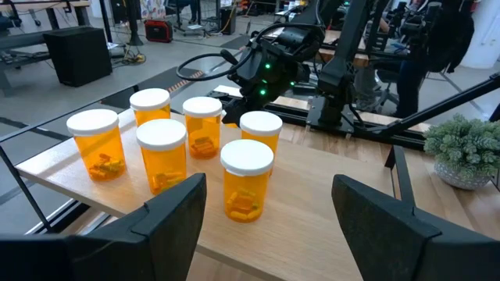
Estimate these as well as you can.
In the left-right direction, how far is the round white cap @ (160, 133) from the fingers? Use centimetres. Leave out the unit. Use signs: + is right.

-9.4

how much further forward from the jaw tips to the round white cap @ (160, 133)
Use centimetres. Leave out the unit.

12.3

